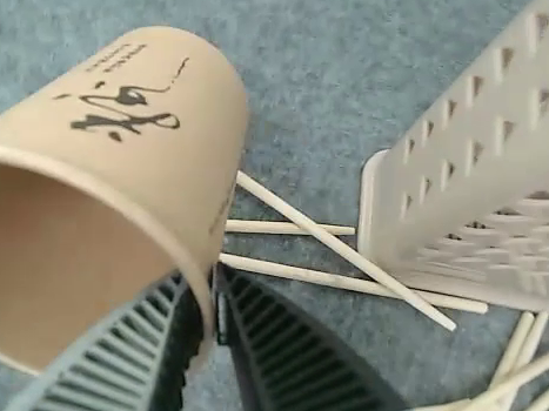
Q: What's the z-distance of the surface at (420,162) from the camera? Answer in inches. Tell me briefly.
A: Its depth is about 8.9 in.
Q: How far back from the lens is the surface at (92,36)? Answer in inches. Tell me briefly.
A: It's 10.8 in away.
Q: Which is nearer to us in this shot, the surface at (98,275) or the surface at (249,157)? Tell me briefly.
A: The surface at (98,275) is nearer the lens.
